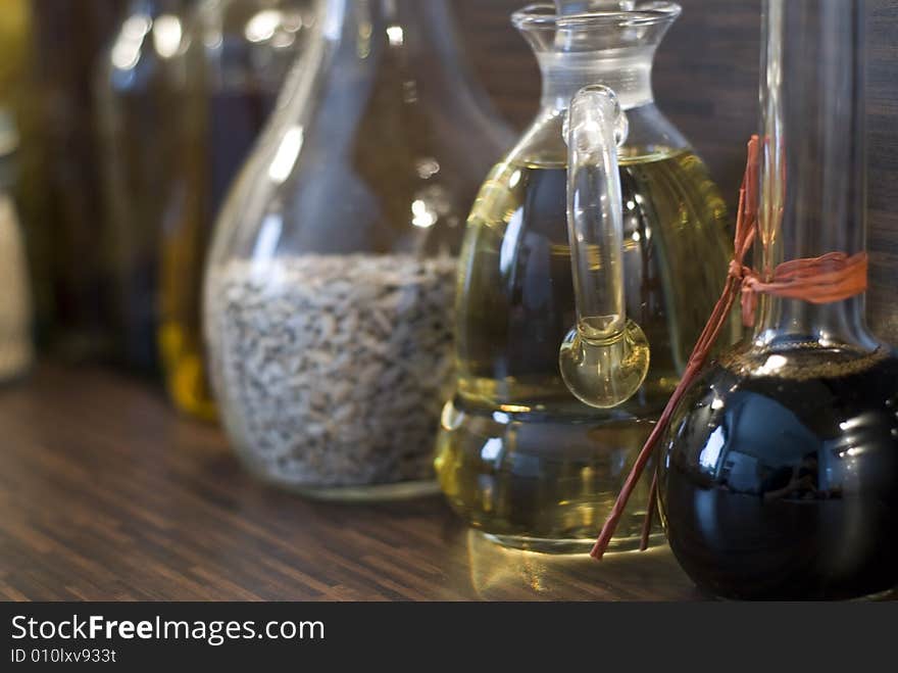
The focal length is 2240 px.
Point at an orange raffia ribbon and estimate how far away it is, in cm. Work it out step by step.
Position in the image: (743, 286)
Edges: (590, 553), (786, 261)
Size in the image = √((786 - 590)² + (553 - 261)²) = 352 px
Real size ≈ 8.9 cm
Depth = focal length · real size / size in the image = 2240 · 8.9 / 352 = 56.6 cm
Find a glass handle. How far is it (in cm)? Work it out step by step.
Position in the image: (599, 257)
Edges: (593, 86), (605, 407)
Size in the image = √((605 - 593)² + (407 - 86)²) = 321 px
Real size ≈ 8.2 cm
Depth = focal length · real size / size in the image = 2240 · 8.2 / 321 = 57.2 cm
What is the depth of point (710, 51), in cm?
66.2
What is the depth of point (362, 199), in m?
0.673
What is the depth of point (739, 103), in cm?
65.5
